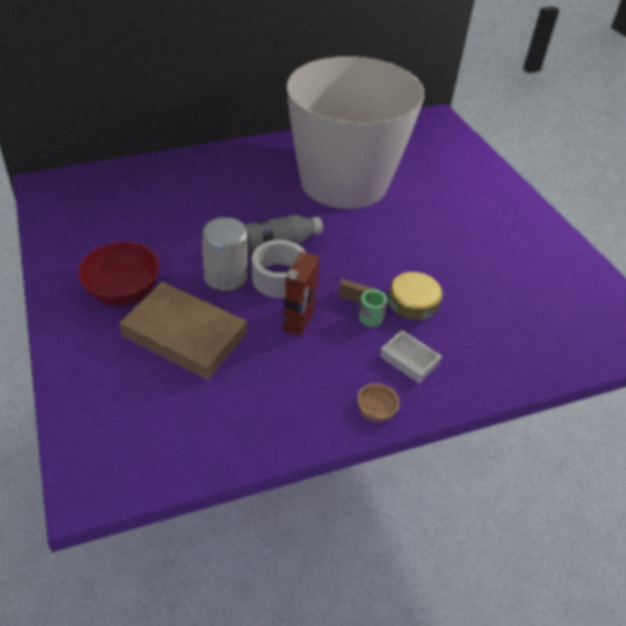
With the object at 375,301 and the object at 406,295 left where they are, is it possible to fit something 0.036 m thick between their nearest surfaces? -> No
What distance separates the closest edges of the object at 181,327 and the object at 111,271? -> Around 0.008 m
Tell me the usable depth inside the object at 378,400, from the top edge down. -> Around 0.011 m
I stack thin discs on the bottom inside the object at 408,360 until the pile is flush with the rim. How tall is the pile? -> Around 0.015 m
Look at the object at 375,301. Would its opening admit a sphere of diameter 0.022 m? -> Yes
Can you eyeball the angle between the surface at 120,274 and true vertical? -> Around 90 degrees
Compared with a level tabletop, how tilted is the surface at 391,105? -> Around 80 degrees
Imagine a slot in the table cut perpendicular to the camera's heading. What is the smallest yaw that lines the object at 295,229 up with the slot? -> Around 21 degrees
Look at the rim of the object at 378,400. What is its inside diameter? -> Around 0.054 m
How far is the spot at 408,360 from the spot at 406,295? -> Around 0.113 m
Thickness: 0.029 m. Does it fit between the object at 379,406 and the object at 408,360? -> Yes
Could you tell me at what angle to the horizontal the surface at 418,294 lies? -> Around 0 degrees
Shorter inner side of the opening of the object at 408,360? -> Around 0.046 m
